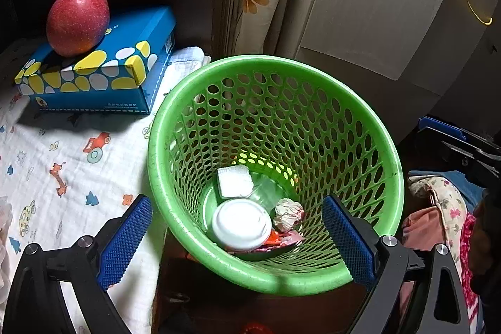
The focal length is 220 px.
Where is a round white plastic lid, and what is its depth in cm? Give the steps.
Pixel: (240, 222)
Endpoints: (211, 224), (271, 224)
Size in the image = 271 - 211 = 60 px
Actual size ≈ 8.9 cm
Distance = focal length * actual size / size in the image = 220 * 8.9 / 60 = 32.6 cm
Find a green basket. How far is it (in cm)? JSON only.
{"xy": [272, 115], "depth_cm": 33.4}
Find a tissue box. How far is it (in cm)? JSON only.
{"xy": [118, 76], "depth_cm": 19.6}
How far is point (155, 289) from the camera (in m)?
0.148
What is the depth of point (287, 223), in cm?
34.0
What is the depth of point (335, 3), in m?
0.425
